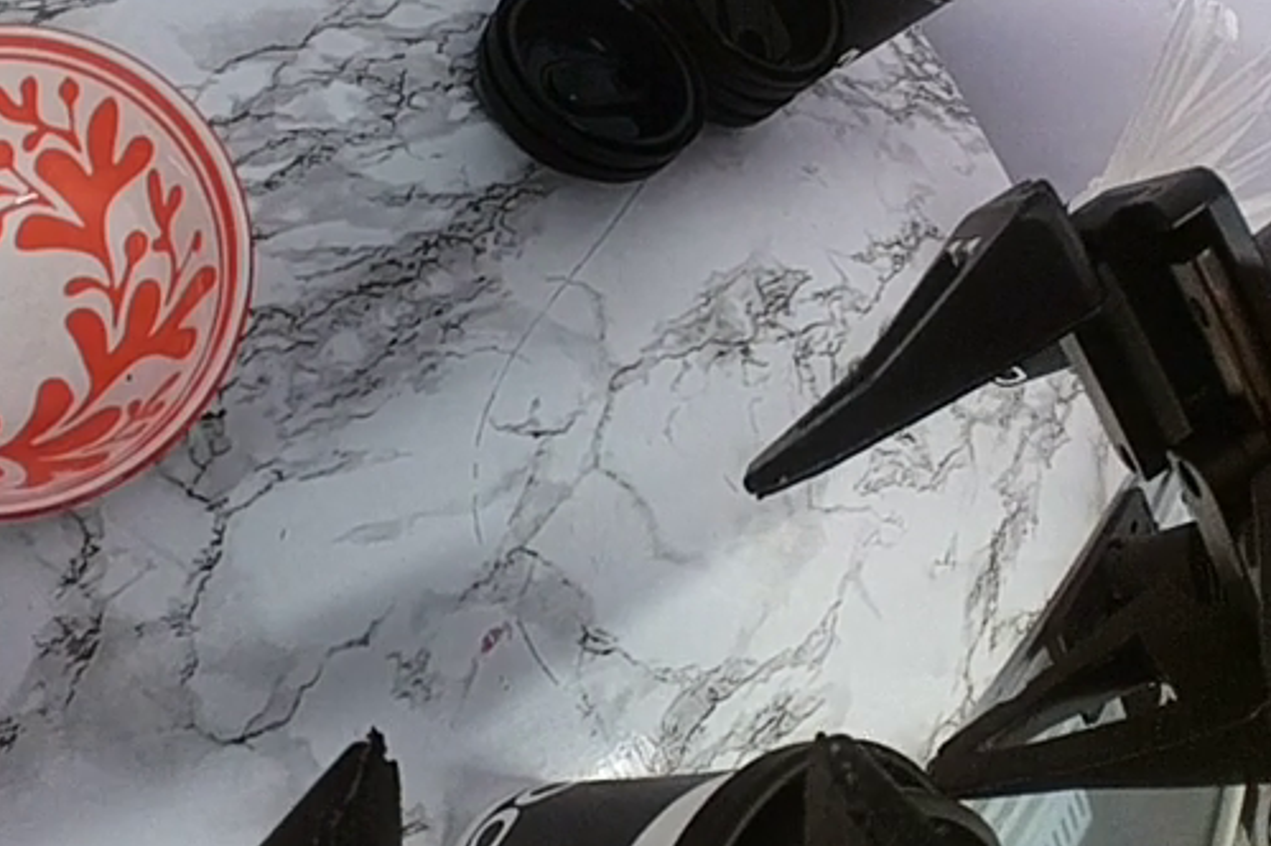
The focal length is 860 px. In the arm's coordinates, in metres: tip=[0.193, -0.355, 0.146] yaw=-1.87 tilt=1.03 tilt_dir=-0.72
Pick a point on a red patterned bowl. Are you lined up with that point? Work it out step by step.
Red patterned bowl: pixel (8, 222)
Going straight down, the gripper lands at: (304, 748)
Offset right in the picture ≈ -0.100 m
Offset up in the picture ≈ 0.117 m
Picture right, in the arm's axes = (cos(yaw), sin(yaw)) = (cos(-1.87), sin(-1.87)) = (-0.295, -0.956)
Picture up, in the arm's axes = (-sin(yaw), cos(yaw)) = (0.956, -0.295)
Move = offset right × picture right + offset up × picture up = -0.100 × (-0.295, -0.956) + 0.117 × (0.956, -0.295) = (0.141, 0.061) m
New position = tip + move = (0.193, -0.355) + (0.141, 0.061) = (0.334, -0.294) m
Length of the move = √(0.141² + 0.061²) = 0.154 m
Lined up (within 0.02 m)? 0.154 ≥ 0.02, so no
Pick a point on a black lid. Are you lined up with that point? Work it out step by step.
Black lid: pixel (587, 82)
Going straight down, the gripper lands at: (304, 748)
Offset right in the picture ≈ 0.075 m
Offset up in the picture ≈ 0.239 m
Picture right, in the arm's axes = (cos(yaw), sin(yaw)) = (cos(-1.87), sin(-1.87)) = (-0.295, -0.956)
Picture up, in the arm's axes = (-sin(yaw), cos(yaw)) = (0.956, -0.295)
Move = offset right × picture right + offset up × picture up = 0.075 × (-0.295, -0.956) + 0.239 × (0.956, -0.295) = (0.206, -0.142) m
New position = tip + move = (0.193, -0.355) + (0.206, -0.142) = (0.399, -0.497) m
Length of the move = √(0.206² + (-0.142)²) = 0.250 m
Lined up (within 0.02 m)? 0.250 ≥ 0.02, so no
